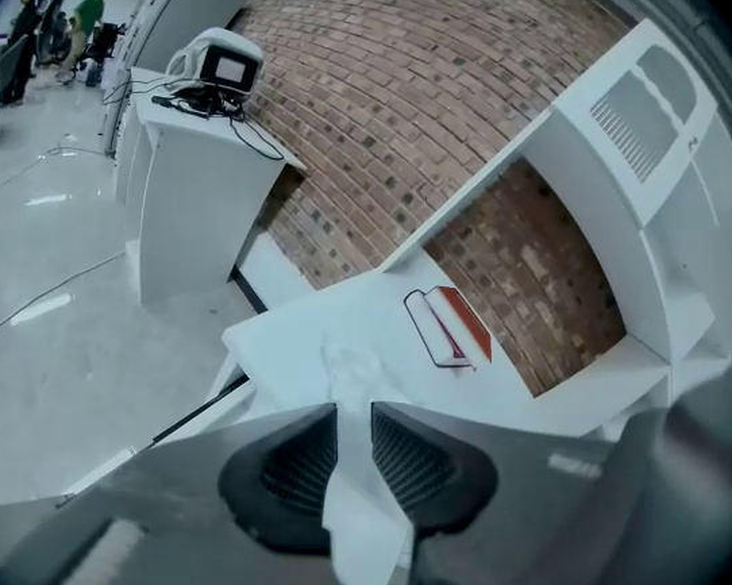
Q: Depth check: is the paper @ x=349, y=361 in front of the spot at pixel x=169, y=242 from the camera's point of view? True or false?
A: true
Q: From the camera, how far is the spot at pixel x=188, y=366?
A: It's roughly 58 cm from the lens.
Q: What's the distance from my viewpoint to the spot at pixel x=401, y=324?
A: 35 cm.
Q: Along the viewing direction, how far away is the spot at pixel x=246, y=327?
A: Its depth is about 14 cm.
Q: Quick one: the spot at pixel x=318, y=193 nearer the lens than the spot at pixel x=453, y=193? True or false?
A: false
Q: i need the depth for the spot at pixel x=405, y=135
A: It's roughly 60 cm from the lens.
